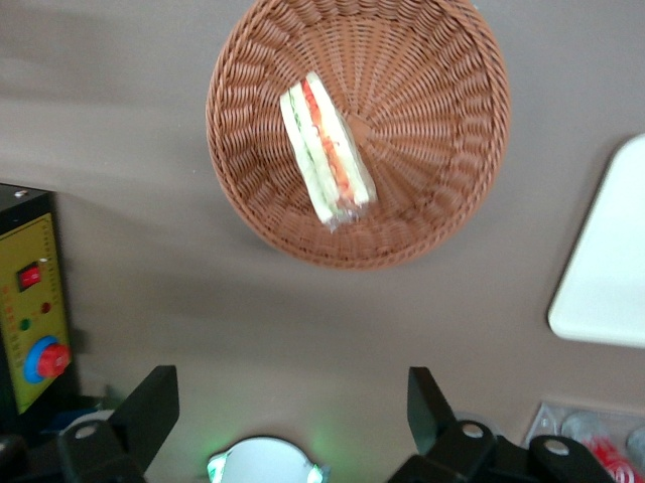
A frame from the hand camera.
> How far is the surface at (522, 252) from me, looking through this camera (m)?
It's about 0.483 m away.
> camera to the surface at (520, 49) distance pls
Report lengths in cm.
Approximately 39.3 cm.
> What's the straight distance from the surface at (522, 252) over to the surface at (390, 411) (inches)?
approx 12.1 in
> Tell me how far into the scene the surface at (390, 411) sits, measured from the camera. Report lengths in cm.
The depth is 59.7 cm.
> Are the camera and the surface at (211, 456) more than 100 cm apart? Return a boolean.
False
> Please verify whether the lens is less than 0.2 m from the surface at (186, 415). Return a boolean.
False
